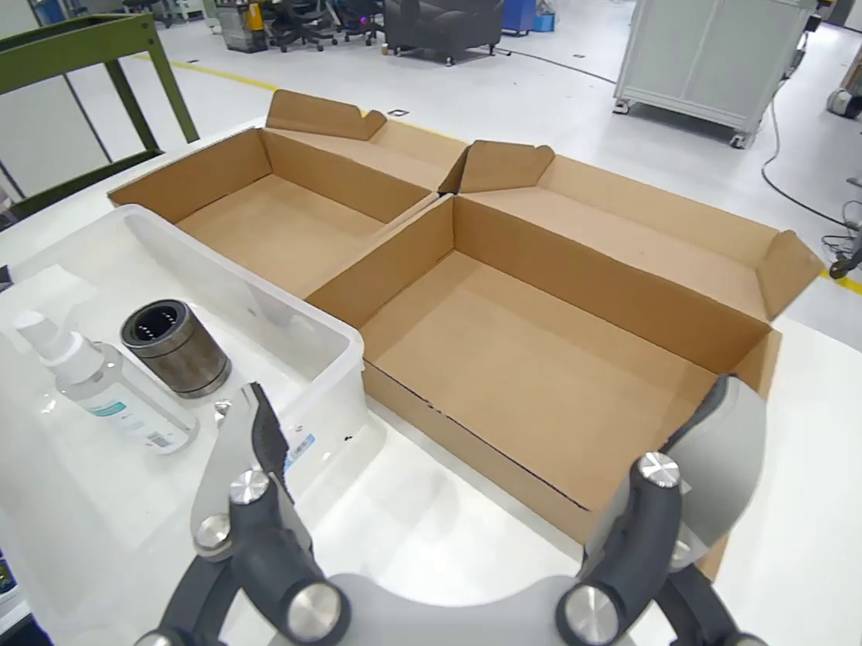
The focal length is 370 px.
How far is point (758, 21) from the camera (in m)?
1.776
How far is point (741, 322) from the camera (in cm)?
29.2
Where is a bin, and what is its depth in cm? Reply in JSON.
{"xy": [220, 276], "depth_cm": 29.4}
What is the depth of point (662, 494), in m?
0.077
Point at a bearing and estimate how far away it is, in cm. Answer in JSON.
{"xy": [175, 346], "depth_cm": 27.6}
